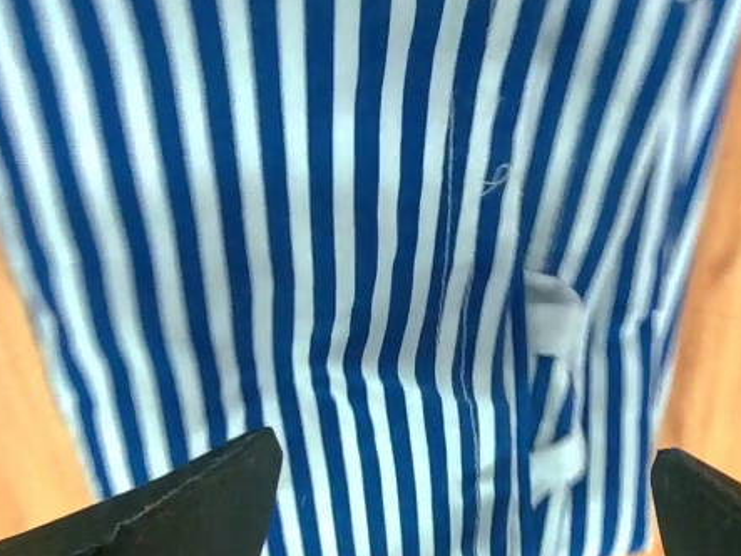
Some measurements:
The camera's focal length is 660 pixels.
How far does the hand need to go straight ahead to be even with the striped cloth at pixel (373, 211)? Use a full sentence.
The remaining forward travel before the fingers are even with the striped cloth at pixel (373, 211) is 2.1 inches.

What left-right shift would put the TCP in line with the striped cloth at pixel (373, 211)? Use a full sentence.
For the fingers to line up with the striped cloth at pixel (373, 211), the hand should shift 0.9 inches left.

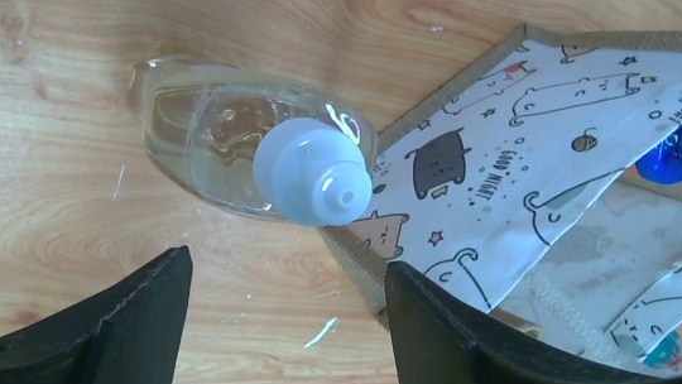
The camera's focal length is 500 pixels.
How far does the hand need to go straight ahead to be even with the cap at pixel (311, 174)? Use a full sentence.
The remaining forward travel before the fingers are even with the cap at pixel (311, 174) is 0.4 inches.

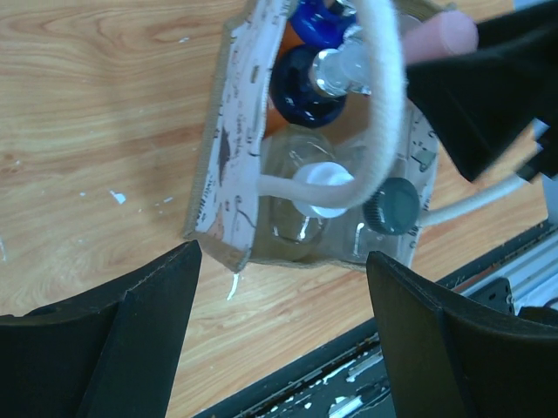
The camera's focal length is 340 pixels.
How far does the hand need to go straight ahead to be even with the canvas bag at pixel (221, 218)? Use a full sentence.
The remaining forward travel before the fingers are even with the canvas bag at pixel (221, 218) is 2.8 inches.

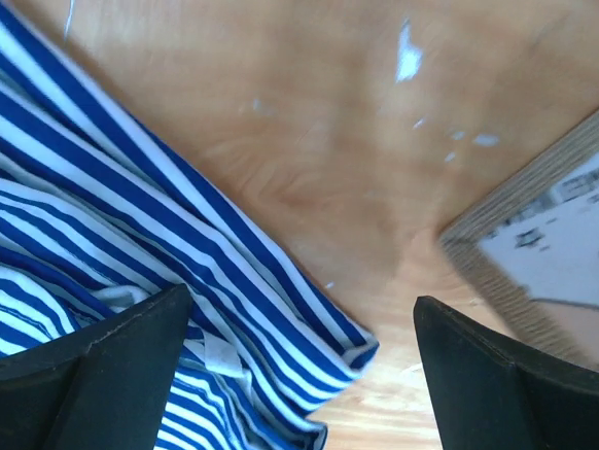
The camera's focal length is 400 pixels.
How far does the hand need to go straight ahead to be even with the striped cloth at pixel (90, 216)? Use a full sentence.
The remaining forward travel before the fingers are even with the striped cloth at pixel (90, 216) is 0.3 inches.

